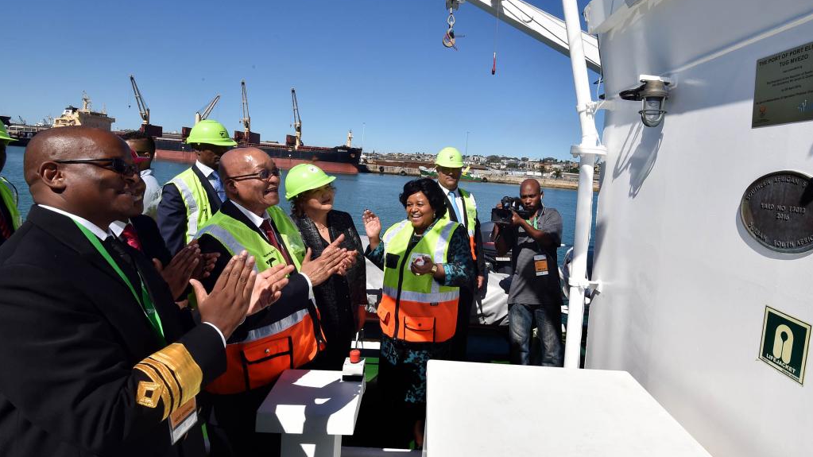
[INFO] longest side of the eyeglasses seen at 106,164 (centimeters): 17
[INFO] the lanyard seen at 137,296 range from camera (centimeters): 104
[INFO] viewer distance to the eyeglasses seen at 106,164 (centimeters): 104
